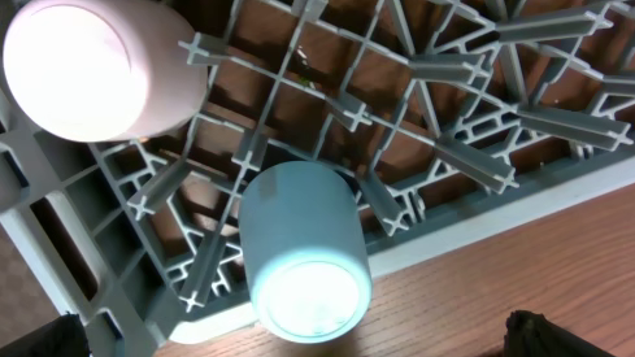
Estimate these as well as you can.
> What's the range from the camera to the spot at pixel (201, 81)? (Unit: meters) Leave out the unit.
0.21
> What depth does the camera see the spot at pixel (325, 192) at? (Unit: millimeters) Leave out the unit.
225
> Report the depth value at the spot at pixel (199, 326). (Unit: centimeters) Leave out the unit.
28
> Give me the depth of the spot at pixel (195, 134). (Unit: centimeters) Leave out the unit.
27
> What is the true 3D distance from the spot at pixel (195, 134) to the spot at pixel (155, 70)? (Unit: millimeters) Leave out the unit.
103
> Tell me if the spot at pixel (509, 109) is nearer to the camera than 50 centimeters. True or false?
true
